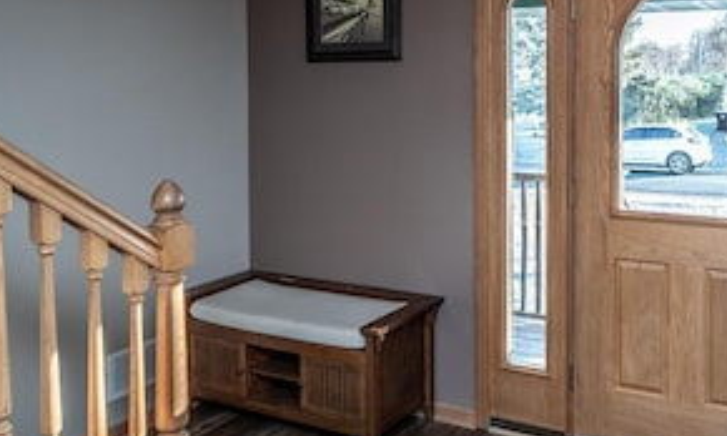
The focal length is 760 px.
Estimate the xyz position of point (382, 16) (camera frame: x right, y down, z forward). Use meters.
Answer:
(0.09, -0.91, 3.39)

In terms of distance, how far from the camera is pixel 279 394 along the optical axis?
345cm

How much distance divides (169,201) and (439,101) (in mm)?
1612

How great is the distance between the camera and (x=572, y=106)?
2.92 meters

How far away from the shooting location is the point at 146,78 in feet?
11.3

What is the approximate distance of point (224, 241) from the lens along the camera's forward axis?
390 centimetres

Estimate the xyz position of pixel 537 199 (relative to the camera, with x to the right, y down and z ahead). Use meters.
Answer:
(0.74, -0.08, 3.11)

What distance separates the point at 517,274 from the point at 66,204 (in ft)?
6.42

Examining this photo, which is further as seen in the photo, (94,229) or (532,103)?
(532,103)

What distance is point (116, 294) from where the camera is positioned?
350 cm

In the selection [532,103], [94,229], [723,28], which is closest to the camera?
[94,229]

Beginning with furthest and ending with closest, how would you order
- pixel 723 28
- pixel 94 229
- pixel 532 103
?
pixel 532 103 > pixel 723 28 > pixel 94 229

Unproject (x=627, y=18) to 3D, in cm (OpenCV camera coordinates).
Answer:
(102, -77, 275)

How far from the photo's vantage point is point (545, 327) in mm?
3165

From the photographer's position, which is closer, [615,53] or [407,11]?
[615,53]

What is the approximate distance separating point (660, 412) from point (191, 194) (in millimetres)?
2285

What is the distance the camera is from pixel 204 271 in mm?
3814

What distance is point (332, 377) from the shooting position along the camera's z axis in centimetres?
318

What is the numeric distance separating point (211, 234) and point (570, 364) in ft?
5.94

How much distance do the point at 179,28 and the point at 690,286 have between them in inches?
97.2

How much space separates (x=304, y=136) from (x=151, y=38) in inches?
31.5

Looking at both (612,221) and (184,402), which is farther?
(612,221)

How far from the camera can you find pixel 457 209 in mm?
3297
